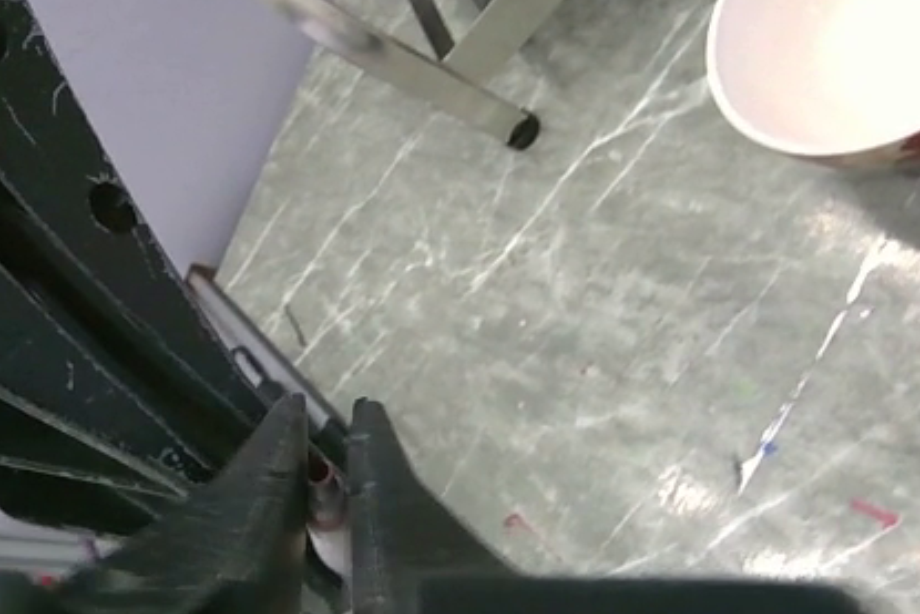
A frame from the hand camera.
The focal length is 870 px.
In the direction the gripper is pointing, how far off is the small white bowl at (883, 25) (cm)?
Estimated 21.7 cm.
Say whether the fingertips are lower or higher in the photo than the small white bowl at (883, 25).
The fingertips are lower in the photo.
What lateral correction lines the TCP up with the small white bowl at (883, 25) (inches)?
Something like 8.0 in right.
